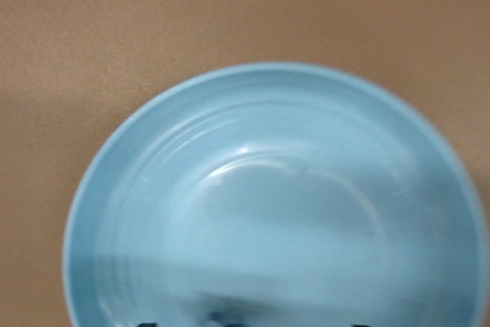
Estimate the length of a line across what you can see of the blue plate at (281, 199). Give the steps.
Physical size ≈ 19.6 cm
Edge pixels: (64, 249), (488, 249)
Size in pixels = 488 - 64 = 424 px
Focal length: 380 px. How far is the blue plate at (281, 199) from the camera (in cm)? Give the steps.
Depth = focal length · physical size / size in pixels = 380 · 19.6 / 424 = 17.6 cm
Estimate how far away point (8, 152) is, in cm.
19.2
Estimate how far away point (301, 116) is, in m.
0.179
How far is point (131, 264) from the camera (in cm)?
19.2
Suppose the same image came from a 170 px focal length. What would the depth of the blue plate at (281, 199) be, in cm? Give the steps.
Depth = focal length · physical size / size in pixels = 170 · 19.6 / 424 = 7.9 cm
